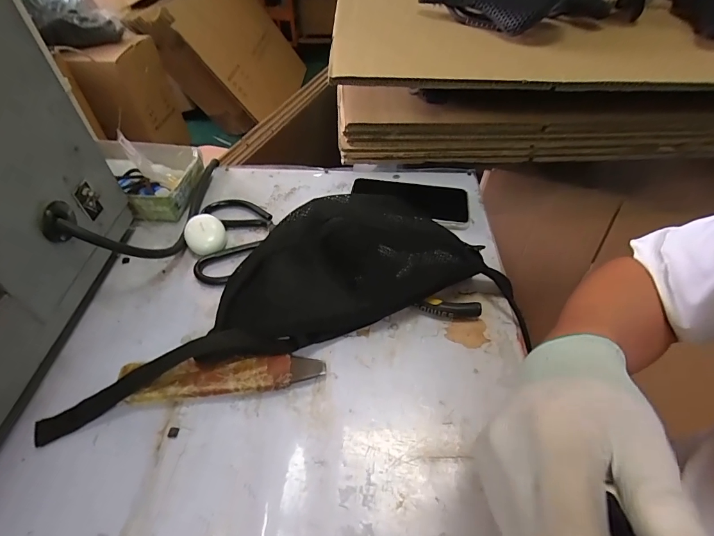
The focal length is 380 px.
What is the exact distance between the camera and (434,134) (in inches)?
21.69

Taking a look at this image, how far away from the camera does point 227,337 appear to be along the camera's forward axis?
0.351m

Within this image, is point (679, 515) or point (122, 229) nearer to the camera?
point (679, 515)

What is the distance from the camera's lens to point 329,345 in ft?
1.251

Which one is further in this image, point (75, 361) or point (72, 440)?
point (75, 361)

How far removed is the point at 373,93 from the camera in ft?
1.805

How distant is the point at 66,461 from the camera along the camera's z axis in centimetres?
31.2

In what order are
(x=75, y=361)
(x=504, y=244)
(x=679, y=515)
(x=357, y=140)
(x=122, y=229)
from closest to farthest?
(x=679, y=515)
(x=75, y=361)
(x=122, y=229)
(x=357, y=140)
(x=504, y=244)

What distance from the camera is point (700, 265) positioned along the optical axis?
31.2cm

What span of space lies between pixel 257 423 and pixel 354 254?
17.9 centimetres

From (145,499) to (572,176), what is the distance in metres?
0.917

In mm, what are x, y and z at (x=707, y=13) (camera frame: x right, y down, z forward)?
(540, -393, 580)

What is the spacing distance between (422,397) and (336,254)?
160 millimetres

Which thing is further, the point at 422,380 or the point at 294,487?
the point at 422,380

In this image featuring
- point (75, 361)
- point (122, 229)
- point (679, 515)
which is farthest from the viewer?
point (122, 229)

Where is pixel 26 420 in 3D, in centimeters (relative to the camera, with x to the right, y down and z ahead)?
(-29.1, 13.5, 33.1)

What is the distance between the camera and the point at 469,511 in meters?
0.287

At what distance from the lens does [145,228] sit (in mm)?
499

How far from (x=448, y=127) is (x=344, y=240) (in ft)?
0.924

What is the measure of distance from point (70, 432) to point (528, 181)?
0.893 m

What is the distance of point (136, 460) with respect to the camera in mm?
313

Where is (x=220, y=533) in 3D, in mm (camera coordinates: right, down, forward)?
(-101, 197, 280)

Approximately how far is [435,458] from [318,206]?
0.256 m
